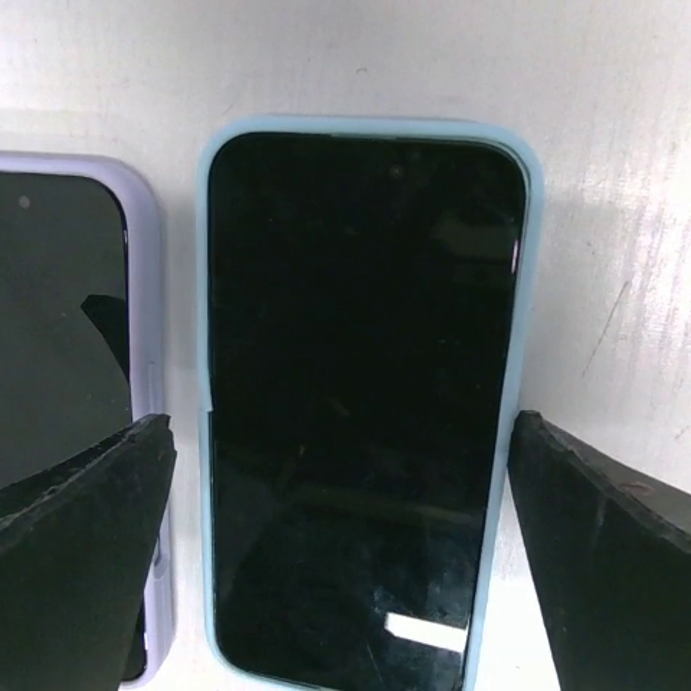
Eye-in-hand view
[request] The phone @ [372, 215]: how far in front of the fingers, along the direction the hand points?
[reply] 2.4 cm
